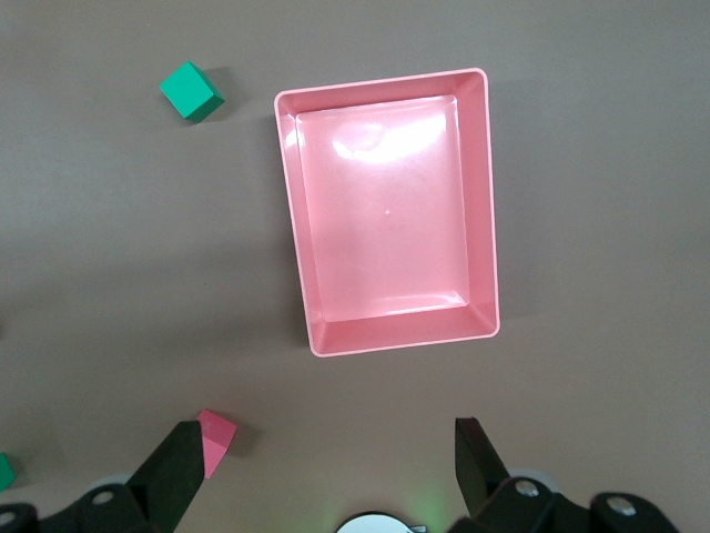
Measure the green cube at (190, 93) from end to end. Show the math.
Actual size ≈ 5.5 cm
Opposite edges: (174, 107), (208, 79)
Apparent size = √((208 - 174)² + (107 - 79)²) = 44 px
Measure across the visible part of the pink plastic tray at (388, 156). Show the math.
Actual size ≈ 32.7 cm
Opposite edges: (379, 80), (410, 344)
Apparent size = √((410 - 379)² + (344 - 80)²) = 266 px
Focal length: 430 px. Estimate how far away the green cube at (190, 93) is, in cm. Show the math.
Depth = focal length · actual size / apparent size = 430 · 5.5 / 44 = 53.8 cm
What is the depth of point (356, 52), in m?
0.558
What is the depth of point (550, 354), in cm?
65.8
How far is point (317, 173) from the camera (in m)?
0.594
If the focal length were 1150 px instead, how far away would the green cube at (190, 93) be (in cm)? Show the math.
Depth = focal length · actual size / apparent size = 1150 · 5.5 / 44 = 143.8 cm
